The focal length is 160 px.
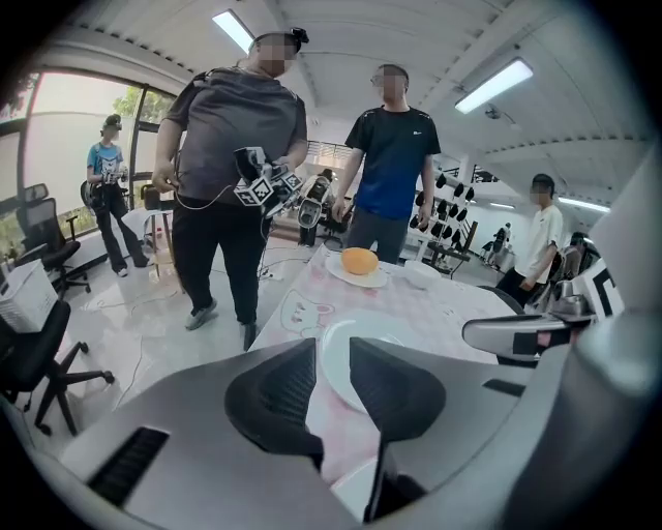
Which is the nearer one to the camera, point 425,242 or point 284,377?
point 284,377

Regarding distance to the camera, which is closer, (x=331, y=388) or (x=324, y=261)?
(x=331, y=388)

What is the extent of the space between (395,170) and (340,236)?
2562 mm

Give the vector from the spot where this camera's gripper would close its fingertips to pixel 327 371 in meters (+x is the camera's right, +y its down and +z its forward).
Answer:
(-0.012, 0.063, 0.042)

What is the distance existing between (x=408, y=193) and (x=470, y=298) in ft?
2.217

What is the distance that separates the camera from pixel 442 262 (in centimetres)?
216.0

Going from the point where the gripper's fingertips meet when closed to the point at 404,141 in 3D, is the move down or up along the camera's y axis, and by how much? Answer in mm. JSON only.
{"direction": "up", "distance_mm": 715}

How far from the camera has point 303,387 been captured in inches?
3.31

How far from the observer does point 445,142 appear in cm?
243.2

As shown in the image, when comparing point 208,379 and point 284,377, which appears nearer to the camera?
point 208,379

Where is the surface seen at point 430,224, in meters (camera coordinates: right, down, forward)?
(1.951, -0.793, 2.720)

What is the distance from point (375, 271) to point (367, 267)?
47 millimetres

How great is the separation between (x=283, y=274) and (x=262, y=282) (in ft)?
0.945

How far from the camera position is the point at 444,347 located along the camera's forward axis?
20.3 centimetres

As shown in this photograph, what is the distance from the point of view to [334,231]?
3.214 m

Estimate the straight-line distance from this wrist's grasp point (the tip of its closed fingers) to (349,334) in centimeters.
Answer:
10.8

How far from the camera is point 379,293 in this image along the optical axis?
0.325m

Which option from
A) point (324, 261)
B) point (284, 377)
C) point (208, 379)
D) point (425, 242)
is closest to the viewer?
point (208, 379)

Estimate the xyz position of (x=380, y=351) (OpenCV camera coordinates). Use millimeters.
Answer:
(27, 47, 77)

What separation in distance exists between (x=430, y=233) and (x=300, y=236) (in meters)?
2.527

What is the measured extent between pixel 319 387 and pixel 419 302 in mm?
279

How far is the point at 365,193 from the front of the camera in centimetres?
86.7

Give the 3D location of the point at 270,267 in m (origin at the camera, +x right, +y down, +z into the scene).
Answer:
(-0.757, 0.038, 1.885)

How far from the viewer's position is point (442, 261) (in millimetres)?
2191

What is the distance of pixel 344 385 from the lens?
0.139 meters

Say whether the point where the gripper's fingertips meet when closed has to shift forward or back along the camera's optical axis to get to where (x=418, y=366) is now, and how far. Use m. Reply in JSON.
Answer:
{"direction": "back", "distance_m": 0.060}

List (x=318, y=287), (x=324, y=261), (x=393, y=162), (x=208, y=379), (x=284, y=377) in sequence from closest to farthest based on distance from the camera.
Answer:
(x=208, y=379) → (x=284, y=377) → (x=318, y=287) → (x=324, y=261) → (x=393, y=162)
